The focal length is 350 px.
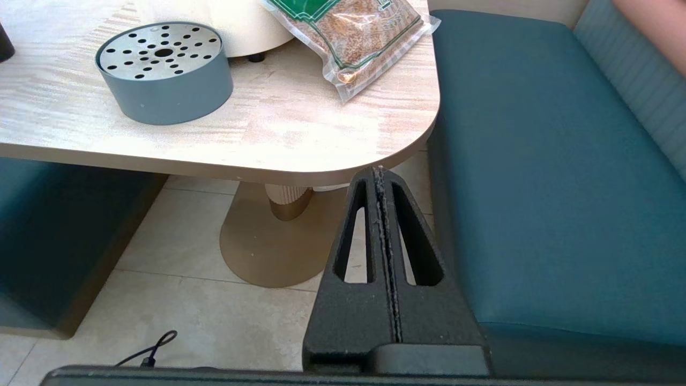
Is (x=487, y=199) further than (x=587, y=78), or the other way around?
(x=587, y=78)

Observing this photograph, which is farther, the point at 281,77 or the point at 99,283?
the point at 99,283

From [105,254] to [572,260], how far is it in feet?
3.606

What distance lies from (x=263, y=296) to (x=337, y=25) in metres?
0.817

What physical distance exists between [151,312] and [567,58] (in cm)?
137.8

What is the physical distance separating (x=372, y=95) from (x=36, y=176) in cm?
75.0

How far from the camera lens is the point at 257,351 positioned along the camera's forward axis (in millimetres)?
898

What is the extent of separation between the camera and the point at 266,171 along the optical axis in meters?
0.306

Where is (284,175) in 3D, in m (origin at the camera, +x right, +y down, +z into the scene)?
(-0.052, -0.016, 0.307)

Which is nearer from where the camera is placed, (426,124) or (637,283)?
(426,124)

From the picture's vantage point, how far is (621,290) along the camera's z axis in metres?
0.533

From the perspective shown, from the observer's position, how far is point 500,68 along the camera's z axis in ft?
3.089

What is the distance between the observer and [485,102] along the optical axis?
84.2 cm

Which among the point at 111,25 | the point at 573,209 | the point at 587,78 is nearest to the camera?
the point at 111,25

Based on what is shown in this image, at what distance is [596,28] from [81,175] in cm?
154.6

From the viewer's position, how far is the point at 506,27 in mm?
1102

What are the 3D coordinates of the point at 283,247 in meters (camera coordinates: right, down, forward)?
(-0.190, 0.175, 1.104)

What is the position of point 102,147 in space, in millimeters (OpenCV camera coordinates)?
(-223, -42, 317)

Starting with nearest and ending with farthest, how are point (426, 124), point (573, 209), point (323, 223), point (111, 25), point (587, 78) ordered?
1. point (426, 124)
2. point (111, 25)
3. point (573, 209)
4. point (587, 78)
5. point (323, 223)

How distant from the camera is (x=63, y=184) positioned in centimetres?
77.2

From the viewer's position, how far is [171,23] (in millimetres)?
384

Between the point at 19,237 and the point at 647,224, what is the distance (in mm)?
1193

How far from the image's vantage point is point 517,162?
27.72 inches
